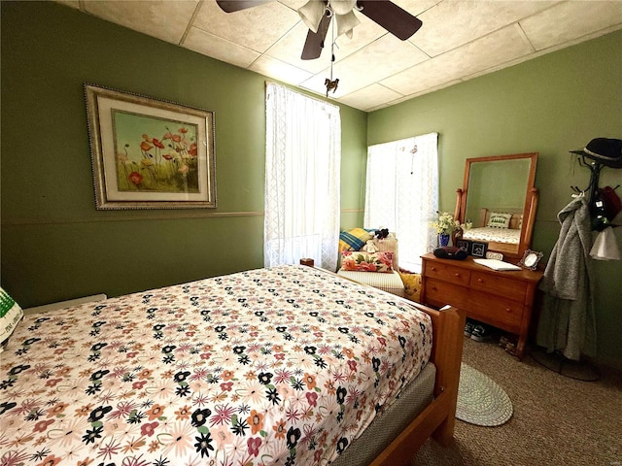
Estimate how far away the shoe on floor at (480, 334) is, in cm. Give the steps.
Endpoints: (469, 335), (488, 335)
Physical size ~ 18.2 cm
Size in the image = 488 - 469 = 19 px
Focal length ~ 250 px
Distance = focal length * physical size / size in the image = 250 * 18.2 / 19 = 239.5 cm
